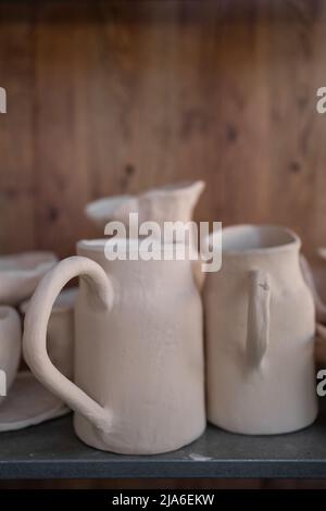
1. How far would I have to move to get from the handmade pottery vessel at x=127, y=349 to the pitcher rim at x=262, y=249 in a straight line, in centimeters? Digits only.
16.5
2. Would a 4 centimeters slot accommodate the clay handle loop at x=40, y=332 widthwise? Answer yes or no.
no
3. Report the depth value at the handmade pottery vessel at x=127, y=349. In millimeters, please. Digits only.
783
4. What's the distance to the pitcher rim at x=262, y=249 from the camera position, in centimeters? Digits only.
81.9
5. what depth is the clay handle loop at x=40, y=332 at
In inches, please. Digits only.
28.8
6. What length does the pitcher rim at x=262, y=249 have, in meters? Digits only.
0.095
